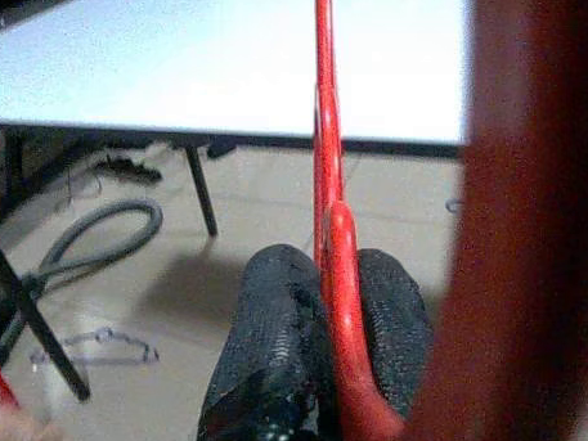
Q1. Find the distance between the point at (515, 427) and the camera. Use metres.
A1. The point at (515, 427) appears at a camera distance of 0.053 meters.

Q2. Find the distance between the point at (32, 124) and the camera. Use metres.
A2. The point at (32, 124) appears at a camera distance of 0.485 meters.

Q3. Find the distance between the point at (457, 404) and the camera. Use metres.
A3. The point at (457, 404) appears at a camera distance of 0.055 meters.

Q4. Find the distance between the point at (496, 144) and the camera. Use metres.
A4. The point at (496, 144) appears at a camera distance of 0.052 meters.

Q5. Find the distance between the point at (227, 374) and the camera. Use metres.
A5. The point at (227, 374) appears at a camera distance of 0.063 meters.

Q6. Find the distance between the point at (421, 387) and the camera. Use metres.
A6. The point at (421, 387) appears at a camera distance of 0.059 meters.

